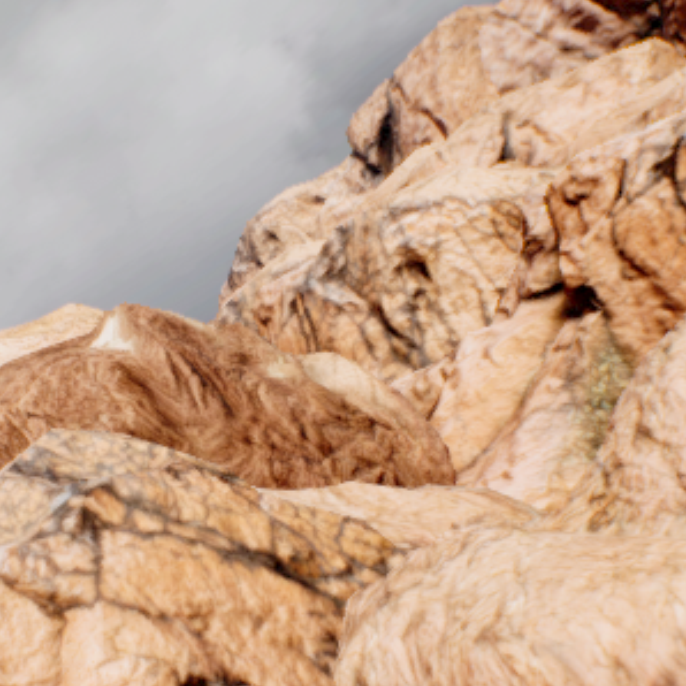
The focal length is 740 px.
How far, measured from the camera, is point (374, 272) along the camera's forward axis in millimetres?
47112

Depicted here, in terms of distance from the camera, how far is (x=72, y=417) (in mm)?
17247

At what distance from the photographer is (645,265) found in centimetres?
2799

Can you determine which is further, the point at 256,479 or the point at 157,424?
the point at 256,479

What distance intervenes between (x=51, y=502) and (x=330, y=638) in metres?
5.42

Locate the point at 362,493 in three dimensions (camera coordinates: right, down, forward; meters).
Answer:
(0.44, 4.43, 21.35)

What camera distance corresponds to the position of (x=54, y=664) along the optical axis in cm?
963

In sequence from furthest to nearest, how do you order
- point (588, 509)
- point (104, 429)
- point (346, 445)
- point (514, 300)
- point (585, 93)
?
point (585, 93) > point (514, 300) > point (346, 445) > point (104, 429) > point (588, 509)

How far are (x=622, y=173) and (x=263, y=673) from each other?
24726 millimetres

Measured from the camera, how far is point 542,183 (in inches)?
1837

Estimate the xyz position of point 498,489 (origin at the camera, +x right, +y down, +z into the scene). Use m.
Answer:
(5.21, 5.23, 26.61)

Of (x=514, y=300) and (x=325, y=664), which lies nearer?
(x=325, y=664)

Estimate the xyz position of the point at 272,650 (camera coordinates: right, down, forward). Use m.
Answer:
(-1.16, 4.98, 11.48)

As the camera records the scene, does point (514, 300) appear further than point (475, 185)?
No

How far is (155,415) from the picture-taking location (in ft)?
60.0

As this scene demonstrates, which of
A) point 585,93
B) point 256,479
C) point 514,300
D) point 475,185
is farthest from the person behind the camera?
point 585,93

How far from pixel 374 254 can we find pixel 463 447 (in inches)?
771

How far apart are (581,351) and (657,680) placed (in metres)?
21.1

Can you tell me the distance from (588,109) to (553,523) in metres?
53.6

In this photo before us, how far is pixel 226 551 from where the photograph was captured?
41.6 ft

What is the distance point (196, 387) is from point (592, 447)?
14.8 metres

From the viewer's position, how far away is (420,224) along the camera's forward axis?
1841 inches

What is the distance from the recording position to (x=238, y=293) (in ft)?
213
